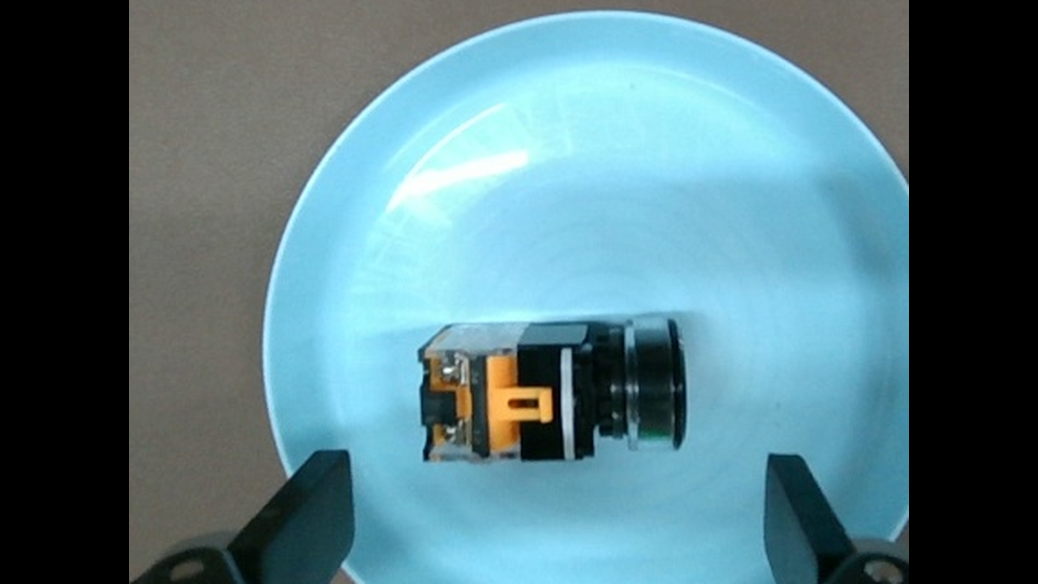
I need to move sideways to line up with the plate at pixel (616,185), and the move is 1.4 centimeters to the right.
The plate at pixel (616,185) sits 19.8 centimeters from the camera.
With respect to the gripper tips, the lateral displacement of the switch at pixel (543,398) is 0.4 centimeters to the left.
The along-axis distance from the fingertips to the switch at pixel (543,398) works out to 0.8 centimeters.
